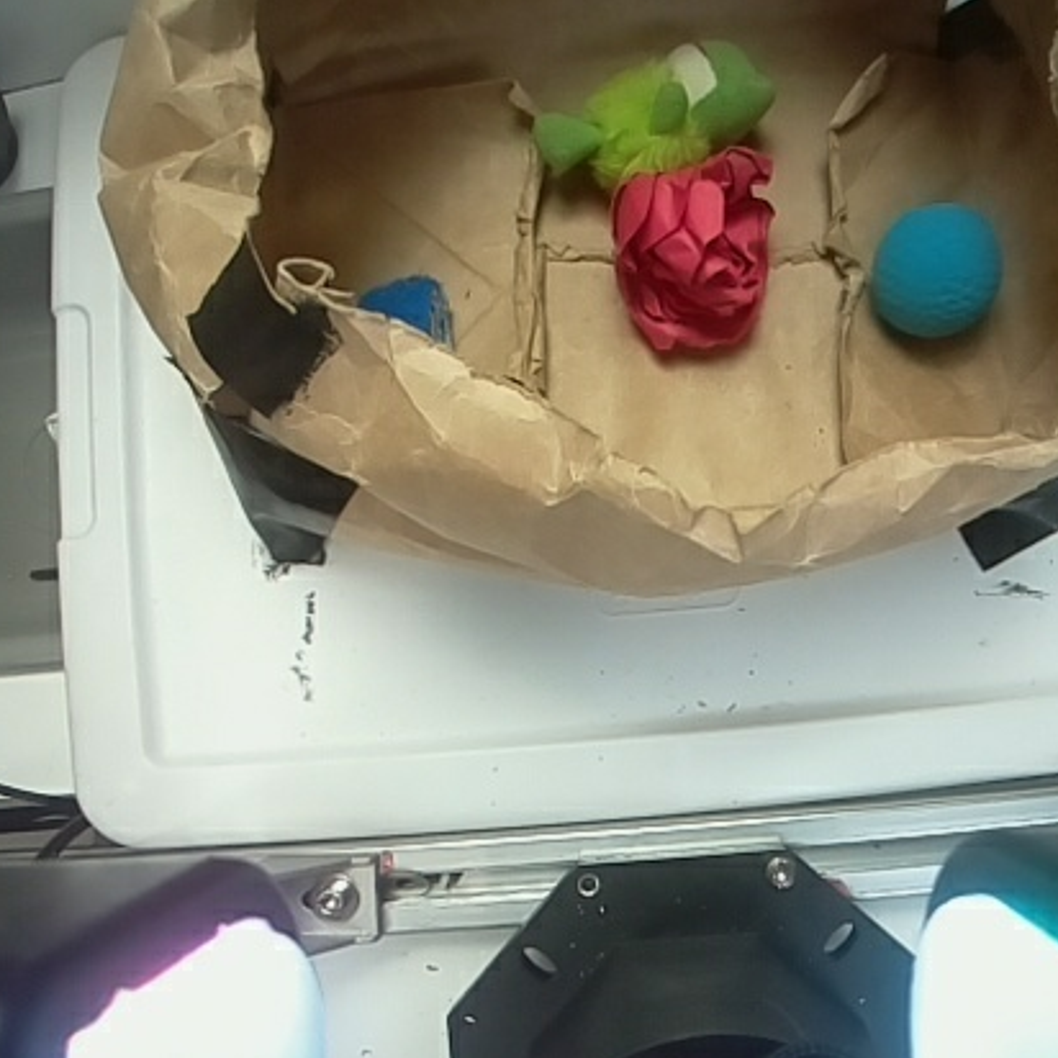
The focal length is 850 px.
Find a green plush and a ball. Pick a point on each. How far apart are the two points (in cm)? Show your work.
Green plush: pixel (661, 114), depth ≈ 25.3 cm
Ball: pixel (936, 281), depth ≈ 25.7 cm
Difference in the image plane ≈ 9.9 cm
Depth difference = 25.7 - 25.3 = 0.4 cm
Distance = sqrt(difference in the image plane^2 + depth difference^2) = sqrt(9.9^2 + 0.4^2) = 9.9 cm
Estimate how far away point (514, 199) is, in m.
0.284
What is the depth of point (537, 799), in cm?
27.5
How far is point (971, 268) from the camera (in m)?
0.254
